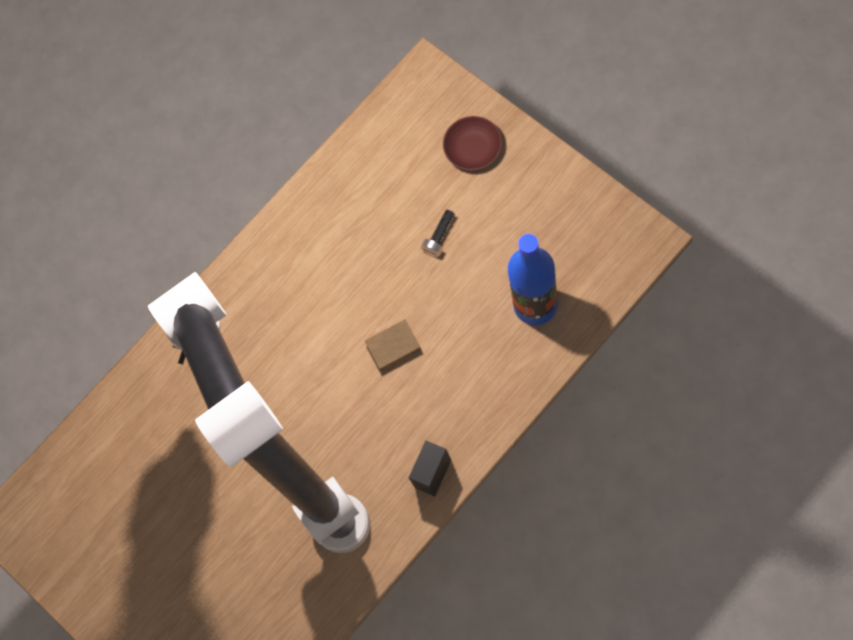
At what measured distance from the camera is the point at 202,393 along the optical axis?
1.702m

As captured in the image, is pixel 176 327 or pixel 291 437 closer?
pixel 176 327

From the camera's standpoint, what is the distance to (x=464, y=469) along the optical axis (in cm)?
227.9

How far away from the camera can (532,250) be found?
6.768ft

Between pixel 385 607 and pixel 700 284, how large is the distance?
1038 millimetres

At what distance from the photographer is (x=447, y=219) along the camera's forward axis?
239.1cm

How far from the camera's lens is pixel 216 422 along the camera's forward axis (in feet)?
5.324

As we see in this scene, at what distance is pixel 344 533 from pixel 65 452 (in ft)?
1.751

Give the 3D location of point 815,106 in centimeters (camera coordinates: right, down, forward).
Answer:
(93.7, -51.5, 327.3)

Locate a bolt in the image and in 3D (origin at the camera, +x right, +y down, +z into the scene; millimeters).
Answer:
[438,235], at (21, -148, 2381)

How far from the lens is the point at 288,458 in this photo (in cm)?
178.7

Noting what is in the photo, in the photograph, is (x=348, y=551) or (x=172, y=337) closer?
(x=172, y=337)

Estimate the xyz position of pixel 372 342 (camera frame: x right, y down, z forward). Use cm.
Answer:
(-9.3, 3.8, 234.1)

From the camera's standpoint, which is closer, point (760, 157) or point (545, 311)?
point (545, 311)

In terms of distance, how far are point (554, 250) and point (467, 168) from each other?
0.214 metres

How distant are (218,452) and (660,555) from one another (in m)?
1.615

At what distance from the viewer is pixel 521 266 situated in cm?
213.0

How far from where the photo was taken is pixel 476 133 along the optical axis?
245.8 centimetres
